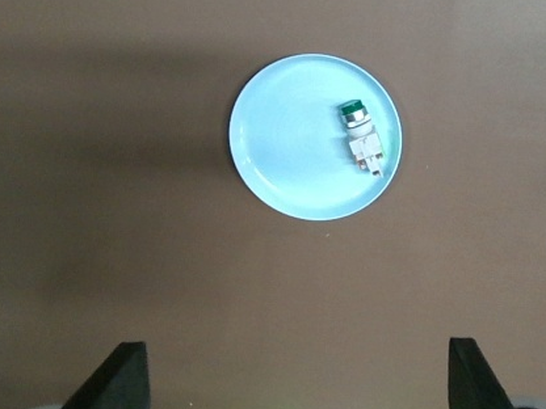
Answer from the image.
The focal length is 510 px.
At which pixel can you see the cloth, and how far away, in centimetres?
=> I don't see any cloth in this image.
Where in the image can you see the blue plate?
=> [290, 140]
